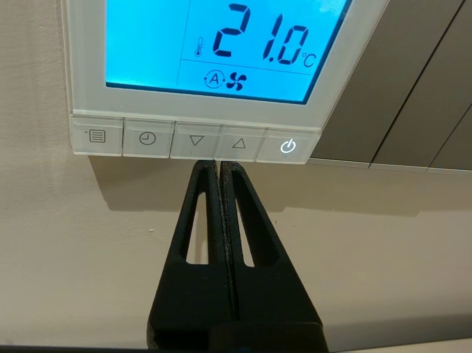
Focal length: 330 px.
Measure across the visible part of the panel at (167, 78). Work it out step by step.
Actual size ≈ 8.9 cm
Edges: (68, 78), (348, 78)
Size in pixels = 348 - 68 = 280 px
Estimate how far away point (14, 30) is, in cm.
9.7
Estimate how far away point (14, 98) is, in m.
0.110
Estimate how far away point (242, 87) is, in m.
0.105
